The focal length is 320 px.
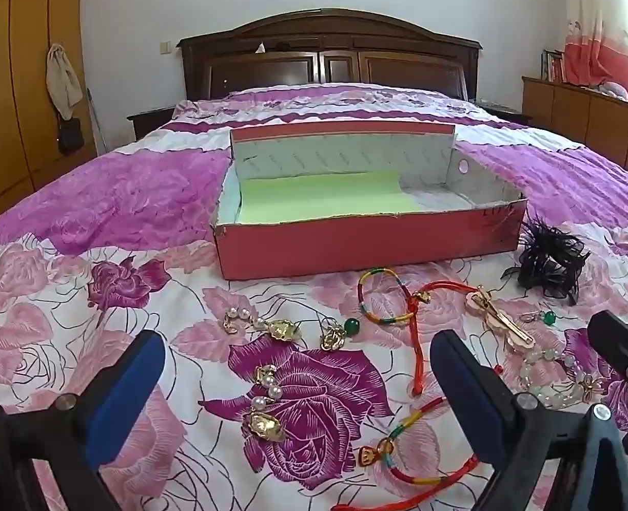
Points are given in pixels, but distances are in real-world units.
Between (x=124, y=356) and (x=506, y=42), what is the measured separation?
107.52 inches

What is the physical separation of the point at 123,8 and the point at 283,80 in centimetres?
139.3

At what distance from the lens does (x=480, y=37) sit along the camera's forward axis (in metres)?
1.648

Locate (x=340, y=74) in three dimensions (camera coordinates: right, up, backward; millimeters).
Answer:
(185, 1134, -1750)

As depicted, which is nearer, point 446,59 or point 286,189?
point 286,189

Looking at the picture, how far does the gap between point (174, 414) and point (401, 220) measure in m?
0.188

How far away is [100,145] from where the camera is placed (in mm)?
1973

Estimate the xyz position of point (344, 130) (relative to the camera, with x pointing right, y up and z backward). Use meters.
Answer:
(0.035, 0.140, -0.334)

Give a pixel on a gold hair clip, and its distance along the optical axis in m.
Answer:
(502, 317), 0.186 m

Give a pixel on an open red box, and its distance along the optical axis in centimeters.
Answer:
(365, 242), 22.6 centimeters

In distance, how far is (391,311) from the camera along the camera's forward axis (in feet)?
0.667

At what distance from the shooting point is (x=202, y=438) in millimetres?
123

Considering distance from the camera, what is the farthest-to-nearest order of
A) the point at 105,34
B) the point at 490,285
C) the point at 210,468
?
the point at 105,34, the point at 490,285, the point at 210,468

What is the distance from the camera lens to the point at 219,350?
17.4cm

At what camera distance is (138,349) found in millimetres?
86

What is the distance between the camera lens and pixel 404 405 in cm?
14.3

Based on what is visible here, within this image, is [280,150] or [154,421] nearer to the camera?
[154,421]

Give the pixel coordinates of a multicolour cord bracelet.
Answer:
[384, 297]

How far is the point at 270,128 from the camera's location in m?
0.321

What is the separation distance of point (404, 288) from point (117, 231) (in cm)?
29.8
